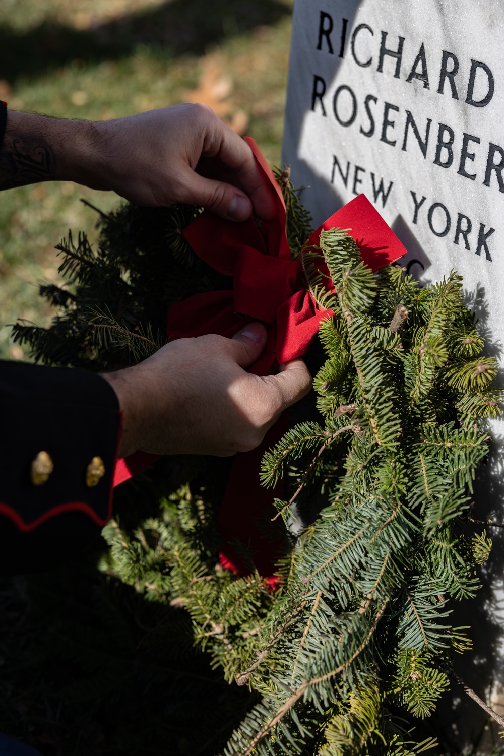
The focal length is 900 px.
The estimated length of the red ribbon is 39.0 cm.
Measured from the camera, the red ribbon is 77.8 cm away.
